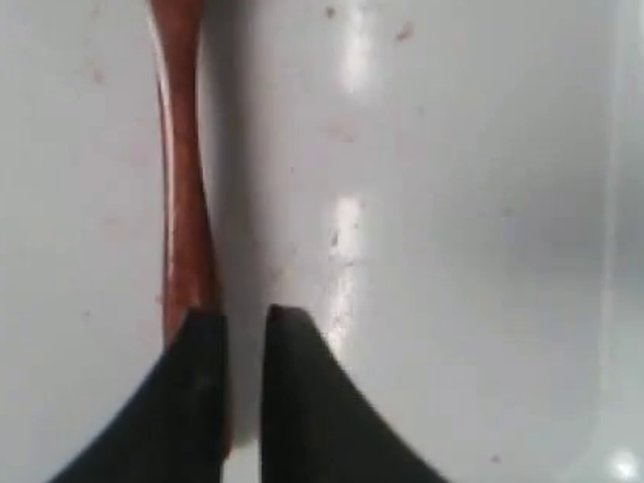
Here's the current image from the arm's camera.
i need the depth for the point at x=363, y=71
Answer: 16.6 cm
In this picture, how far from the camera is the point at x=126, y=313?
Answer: 18.7 cm
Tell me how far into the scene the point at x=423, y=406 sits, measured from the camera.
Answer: 19.9 cm
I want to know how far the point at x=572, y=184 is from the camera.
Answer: 17.8 cm
